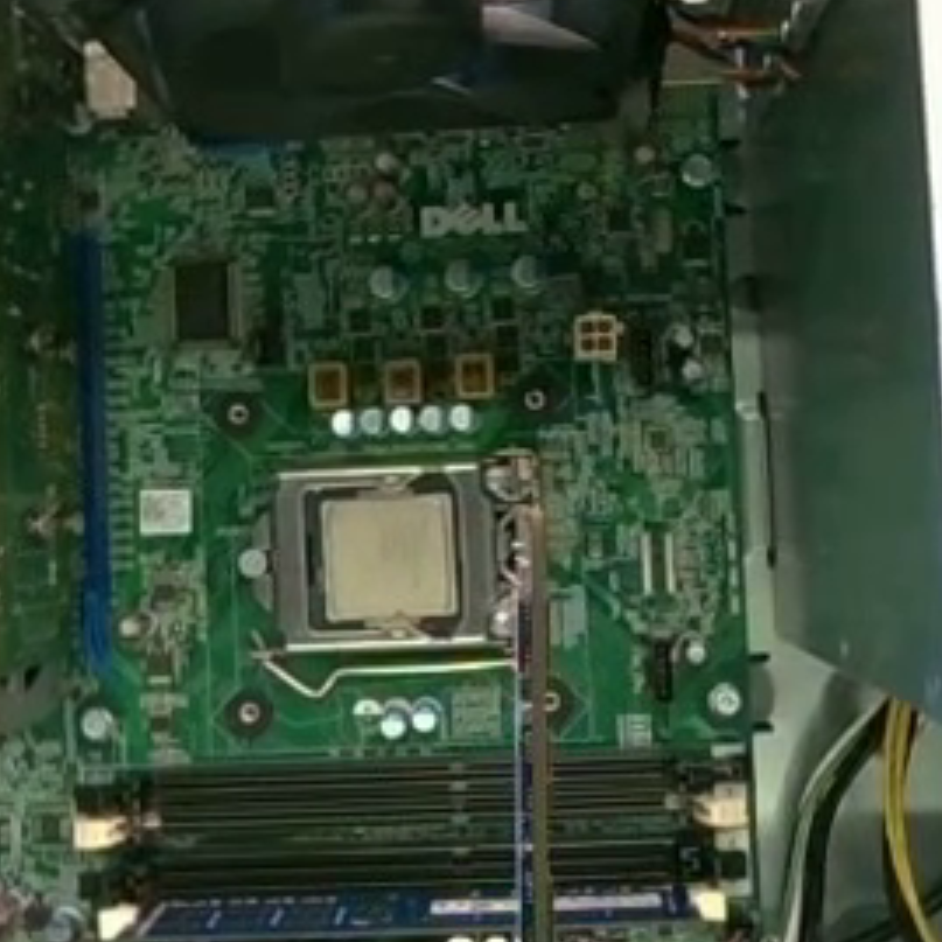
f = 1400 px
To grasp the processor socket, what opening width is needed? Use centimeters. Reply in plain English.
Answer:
My estimate is 5.6 cm.
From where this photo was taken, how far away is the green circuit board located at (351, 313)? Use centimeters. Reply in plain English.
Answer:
I'd estimate 35.0 cm.
